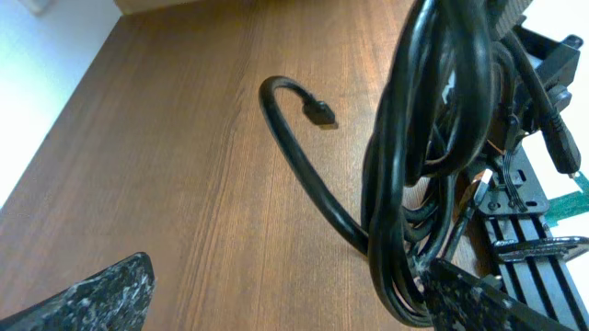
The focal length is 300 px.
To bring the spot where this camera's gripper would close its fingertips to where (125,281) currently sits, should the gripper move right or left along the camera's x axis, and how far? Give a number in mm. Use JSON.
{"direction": "left", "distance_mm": 44}

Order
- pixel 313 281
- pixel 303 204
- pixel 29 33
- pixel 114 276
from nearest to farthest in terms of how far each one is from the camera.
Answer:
pixel 114 276, pixel 313 281, pixel 303 204, pixel 29 33

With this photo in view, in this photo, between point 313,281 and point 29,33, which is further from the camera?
point 29,33

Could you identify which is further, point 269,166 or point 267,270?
point 269,166

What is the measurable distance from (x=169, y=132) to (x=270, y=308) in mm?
354

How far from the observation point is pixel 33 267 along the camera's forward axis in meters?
0.437

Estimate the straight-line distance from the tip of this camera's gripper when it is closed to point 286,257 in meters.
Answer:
0.285

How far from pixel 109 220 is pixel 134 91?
11.79 inches

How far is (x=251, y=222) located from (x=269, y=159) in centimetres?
10.2

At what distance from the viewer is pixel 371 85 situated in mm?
499

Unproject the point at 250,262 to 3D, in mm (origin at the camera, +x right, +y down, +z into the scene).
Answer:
(-56, 121, 375)

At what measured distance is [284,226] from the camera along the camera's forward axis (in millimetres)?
392

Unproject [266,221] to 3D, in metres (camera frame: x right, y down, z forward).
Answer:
(-0.038, 0.074, 0.402)

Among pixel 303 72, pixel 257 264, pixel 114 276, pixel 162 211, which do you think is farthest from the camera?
pixel 303 72

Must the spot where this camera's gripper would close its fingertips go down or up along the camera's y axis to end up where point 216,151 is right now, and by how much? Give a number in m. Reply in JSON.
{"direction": "up", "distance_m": 0.058}

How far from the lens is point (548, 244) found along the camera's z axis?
0.292 metres

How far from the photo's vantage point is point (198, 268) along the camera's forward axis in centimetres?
38.4

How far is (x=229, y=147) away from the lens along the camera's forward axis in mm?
486

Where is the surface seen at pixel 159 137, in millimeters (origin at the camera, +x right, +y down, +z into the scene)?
(-242, -51, 532)

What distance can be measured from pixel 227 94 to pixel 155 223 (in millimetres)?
264

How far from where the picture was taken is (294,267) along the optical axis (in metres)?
0.361

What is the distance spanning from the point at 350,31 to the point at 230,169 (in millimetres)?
366

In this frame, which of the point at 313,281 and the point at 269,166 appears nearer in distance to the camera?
the point at 313,281

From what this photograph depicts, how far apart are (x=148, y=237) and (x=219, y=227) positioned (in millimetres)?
108

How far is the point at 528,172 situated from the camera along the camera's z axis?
0.338m

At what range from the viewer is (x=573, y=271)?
299mm

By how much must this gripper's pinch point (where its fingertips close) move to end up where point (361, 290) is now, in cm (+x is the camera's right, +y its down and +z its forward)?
(7.5, 10.5, 23.7)
